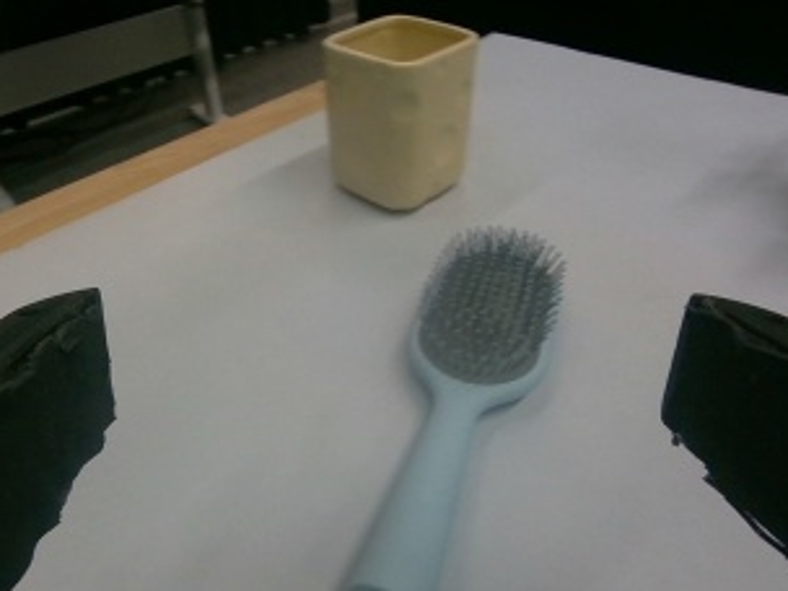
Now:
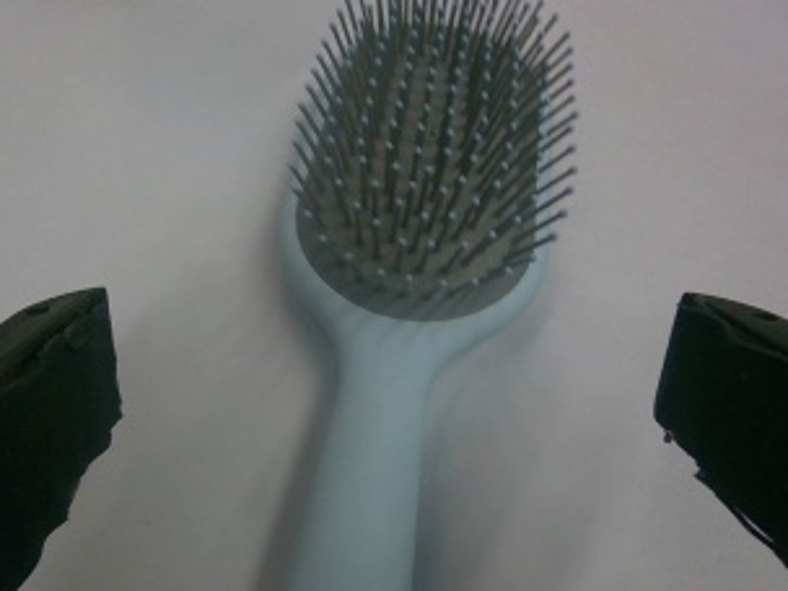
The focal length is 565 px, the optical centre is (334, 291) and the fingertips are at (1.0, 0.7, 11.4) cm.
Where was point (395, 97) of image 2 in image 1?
[471, 281]
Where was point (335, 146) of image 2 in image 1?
[442, 299]
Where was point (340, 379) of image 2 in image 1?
[430, 416]
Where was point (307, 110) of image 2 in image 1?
[428, 284]
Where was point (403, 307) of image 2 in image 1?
[467, 376]
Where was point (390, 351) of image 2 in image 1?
[456, 397]
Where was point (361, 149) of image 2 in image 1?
[454, 300]
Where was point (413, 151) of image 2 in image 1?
[478, 304]
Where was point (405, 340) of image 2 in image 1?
[465, 392]
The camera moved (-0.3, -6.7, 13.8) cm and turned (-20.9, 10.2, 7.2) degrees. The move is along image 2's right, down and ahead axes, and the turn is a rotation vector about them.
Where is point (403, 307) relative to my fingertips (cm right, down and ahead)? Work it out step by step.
Match in image 1: (467, 376)
Lens distortion: small
With the camera's turn undone = (467, 376) rotated by (20.9, -10.2, -7.2) degrees = (361, 157)
Shift in y = 157 - 307 = -150 px
Pixels from centre = 157 - 291 = -134 px
Depth = (focal length * move down - pixels from centre * move ahead) / shift = (565 * (-6.7) - (-134) * 13.8) / (-150) = (-3785.5 - (-1849.2)) / (-150) = -1936.3 / (-150) = 12.9 cm
Right of the camera = (x - centre x) * depth / focal length = (403 - 334) * 12.9 / 565 = 1.6 cm
Down from the camera = (y - centre y) * depth / focal length = (307 - 291) * 12.9 / 565 = 0.4 cm
Offset = (right, down, depth) - fingertips = (1.6, 0.4, 12.9) - (1.0, 0.7, 11.4) = (0.6, -0.3, 1.5) cm
Is that point where the fingertips would close? no
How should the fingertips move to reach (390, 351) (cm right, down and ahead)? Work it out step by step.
Match in image 1: (456, 397)
Lens distortion: small
With the camera's turn undone = (456, 397) rotated by (20.9, -10.2, -7.2) degrees = (352, 179)
Shift in y = 179 - 351 = -172 px
Pixels from centre = 179 - 291 = -112 px
Depth = (focal length * move down - pixels from centre * move ahead) / shift = (565 * (-6.7) - (-112) * 13.8) / (-172) = (-3785.5 - (-1545.6)) / (-172) = -2239.9 / (-172) = 13.0 cm
Right of the camera = (x - centre x) * depth / focal length = (390 - 334) * 13.0 / 565 = 1.3 cm
Down from the camera = (y - centre y) * depth / focal length = (351 - 291) * 13.0 / 565 = 1.4 cm
Offset = (right, down, depth) - fingertips = (1.3, 1.4, 13.0) - (1.0, 0.7, 11.4) = (0.3, 0.7, 1.6) cm
Is that point where the fingertips would close? maybe
